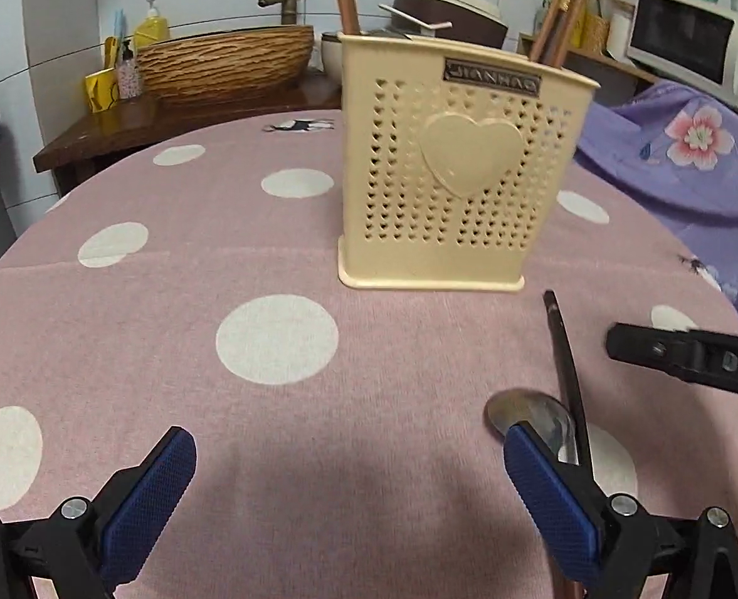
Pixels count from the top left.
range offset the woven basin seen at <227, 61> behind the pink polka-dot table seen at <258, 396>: 37 cm
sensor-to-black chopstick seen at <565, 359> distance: 21 cm
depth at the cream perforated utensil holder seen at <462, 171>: 20 cm
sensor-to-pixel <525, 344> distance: 23 cm
